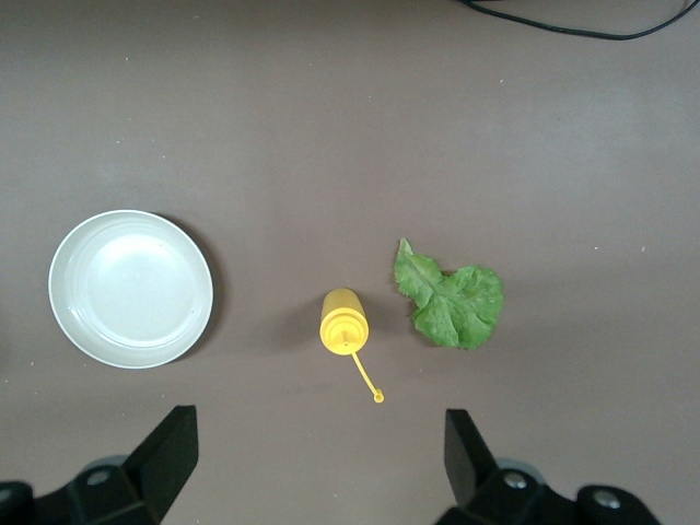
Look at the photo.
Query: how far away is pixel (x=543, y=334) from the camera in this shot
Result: Somewhere near 56.8 centimetres.
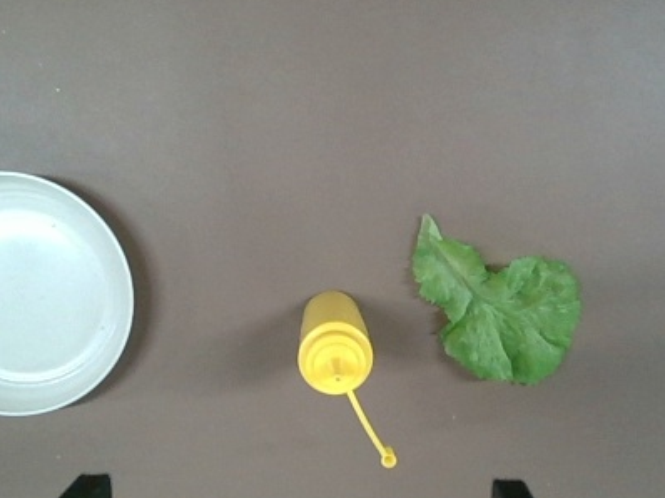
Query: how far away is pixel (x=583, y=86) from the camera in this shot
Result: Somewhere near 53.2 centimetres.
